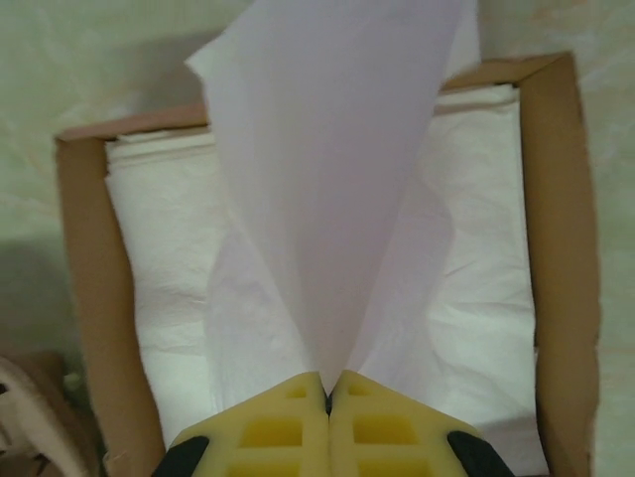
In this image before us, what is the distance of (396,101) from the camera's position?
0.184 m

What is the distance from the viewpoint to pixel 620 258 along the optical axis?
8.36 inches

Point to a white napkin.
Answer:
(327, 180)

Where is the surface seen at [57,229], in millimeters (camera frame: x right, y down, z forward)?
(-147, -6, 214)

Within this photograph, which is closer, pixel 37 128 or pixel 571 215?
pixel 571 215

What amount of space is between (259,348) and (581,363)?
0.151m

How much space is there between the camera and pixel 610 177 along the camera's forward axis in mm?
207

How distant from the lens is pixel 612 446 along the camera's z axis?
226 mm

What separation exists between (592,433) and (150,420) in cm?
21.1

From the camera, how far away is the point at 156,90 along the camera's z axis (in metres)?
0.204

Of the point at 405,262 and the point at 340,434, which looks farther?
the point at 405,262

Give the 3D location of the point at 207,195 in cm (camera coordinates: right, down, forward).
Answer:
(-5.6, -2.2, 19.1)

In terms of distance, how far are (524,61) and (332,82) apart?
0.264 ft

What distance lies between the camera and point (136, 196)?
0.617 ft

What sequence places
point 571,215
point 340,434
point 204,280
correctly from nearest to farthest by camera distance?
point 340,434 < point 571,215 < point 204,280

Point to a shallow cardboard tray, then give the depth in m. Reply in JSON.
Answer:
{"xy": [84, 298], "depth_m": 0.165}

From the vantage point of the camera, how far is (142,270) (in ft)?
0.634

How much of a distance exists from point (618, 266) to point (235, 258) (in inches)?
8.26

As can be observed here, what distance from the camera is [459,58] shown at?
0.598 ft
